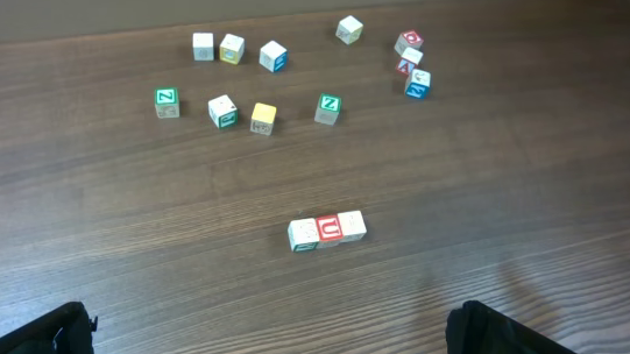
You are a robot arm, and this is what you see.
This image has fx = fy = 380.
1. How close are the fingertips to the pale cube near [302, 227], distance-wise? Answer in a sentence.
Distance from the claw tips to the pale cube near [302, 227] is estimated at 36.2 cm.
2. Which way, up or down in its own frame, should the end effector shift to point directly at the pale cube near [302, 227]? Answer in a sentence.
For pointing at the pale cube near [302, 227], the required vertical shift in the gripper frame is down.
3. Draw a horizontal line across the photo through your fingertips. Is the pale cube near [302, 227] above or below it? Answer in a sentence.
The pale cube near [302, 227] appears above the fingertips in the photo.
